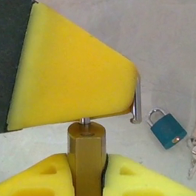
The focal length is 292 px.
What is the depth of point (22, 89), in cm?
7.5
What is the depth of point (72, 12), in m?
0.488
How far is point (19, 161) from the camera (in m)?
0.354
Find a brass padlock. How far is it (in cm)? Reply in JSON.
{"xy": [86, 145], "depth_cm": 8.0}
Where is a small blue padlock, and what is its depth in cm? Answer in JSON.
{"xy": [166, 129], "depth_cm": 26.7}
